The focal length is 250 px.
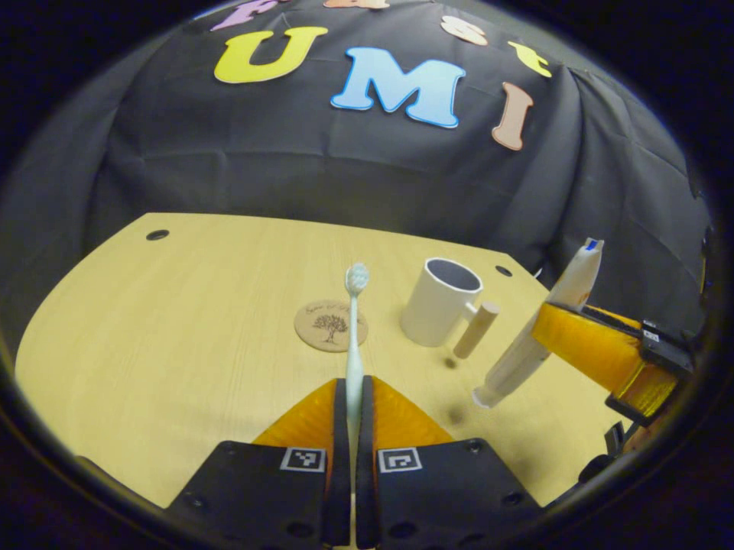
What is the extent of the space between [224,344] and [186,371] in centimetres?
6.3

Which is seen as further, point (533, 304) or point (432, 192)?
point (432, 192)

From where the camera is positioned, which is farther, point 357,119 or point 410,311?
point 357,119

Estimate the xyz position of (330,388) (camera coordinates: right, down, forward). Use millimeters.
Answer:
(-21, 76, 130)

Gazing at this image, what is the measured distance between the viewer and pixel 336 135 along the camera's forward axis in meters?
0.638

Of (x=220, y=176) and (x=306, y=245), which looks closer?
(x=306, y=245)

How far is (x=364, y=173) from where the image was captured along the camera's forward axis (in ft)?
2.349

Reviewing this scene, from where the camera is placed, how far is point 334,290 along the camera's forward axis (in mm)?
395

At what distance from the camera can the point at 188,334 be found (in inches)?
9.25

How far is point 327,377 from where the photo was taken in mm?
240

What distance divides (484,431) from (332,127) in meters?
0.867

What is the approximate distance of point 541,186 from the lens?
71.7 cm

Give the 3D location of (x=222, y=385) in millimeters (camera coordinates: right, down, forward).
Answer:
(-145, 126, 191)

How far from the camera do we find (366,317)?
35.3 centimetres

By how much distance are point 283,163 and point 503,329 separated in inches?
30.78

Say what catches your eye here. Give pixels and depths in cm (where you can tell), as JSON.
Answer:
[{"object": "table", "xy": [170, 336], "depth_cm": 22.3}, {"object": "toothbrush", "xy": [352, 336]}, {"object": "cup", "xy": [436, 312], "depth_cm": 29.9}]

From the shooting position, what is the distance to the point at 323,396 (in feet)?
0.392

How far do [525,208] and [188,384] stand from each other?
1090mm
